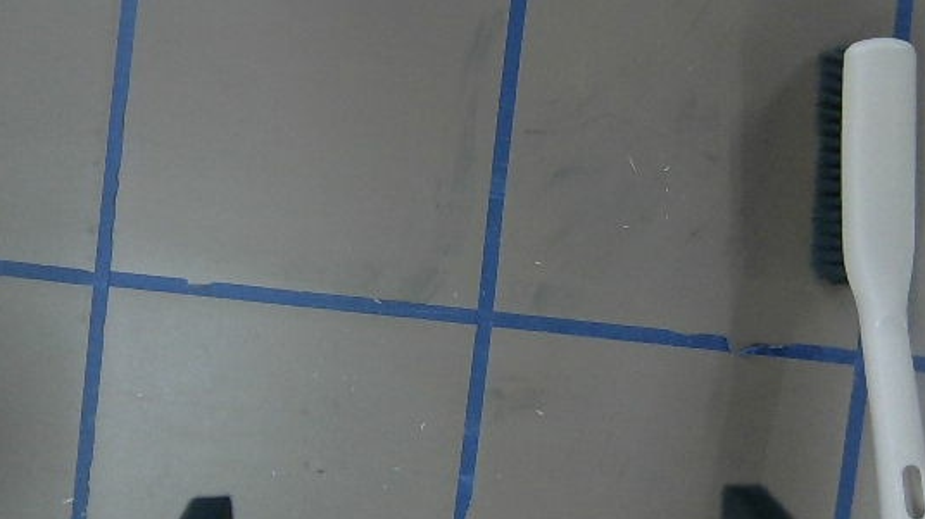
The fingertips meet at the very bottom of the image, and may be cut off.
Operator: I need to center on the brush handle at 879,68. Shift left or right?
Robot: Right.
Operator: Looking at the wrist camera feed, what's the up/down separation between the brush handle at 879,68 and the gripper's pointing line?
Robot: 11.2 cm up.
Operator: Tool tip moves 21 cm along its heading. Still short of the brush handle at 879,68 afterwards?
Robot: Yes.
